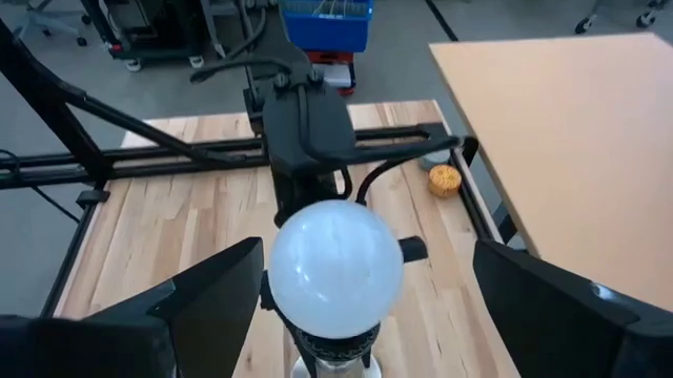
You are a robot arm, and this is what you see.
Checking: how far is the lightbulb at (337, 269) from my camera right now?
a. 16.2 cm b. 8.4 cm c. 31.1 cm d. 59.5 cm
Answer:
a.
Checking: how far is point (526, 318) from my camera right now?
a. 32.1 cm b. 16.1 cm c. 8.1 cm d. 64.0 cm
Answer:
c.
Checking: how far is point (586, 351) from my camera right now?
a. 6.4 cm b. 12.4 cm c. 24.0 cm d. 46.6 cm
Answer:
a.
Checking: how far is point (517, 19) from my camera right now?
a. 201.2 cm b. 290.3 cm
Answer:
b.
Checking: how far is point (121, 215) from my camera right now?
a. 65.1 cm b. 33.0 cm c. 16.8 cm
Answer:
a.
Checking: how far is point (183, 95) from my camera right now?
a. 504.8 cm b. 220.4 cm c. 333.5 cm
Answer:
b.
